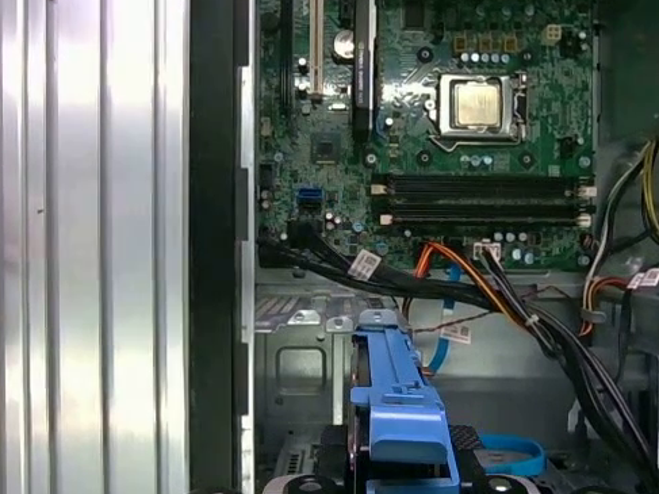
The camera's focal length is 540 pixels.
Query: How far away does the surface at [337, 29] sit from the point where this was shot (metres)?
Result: 0.381 metres.
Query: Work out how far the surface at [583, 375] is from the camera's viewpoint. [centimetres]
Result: 30.1 centimetres.
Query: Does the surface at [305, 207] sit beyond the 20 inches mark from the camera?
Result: No.
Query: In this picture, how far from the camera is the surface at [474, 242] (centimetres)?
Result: 37.5 centimetres.
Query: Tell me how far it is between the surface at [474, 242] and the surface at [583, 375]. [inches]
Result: 4.6 inches.
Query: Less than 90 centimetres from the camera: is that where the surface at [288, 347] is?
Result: Yes.
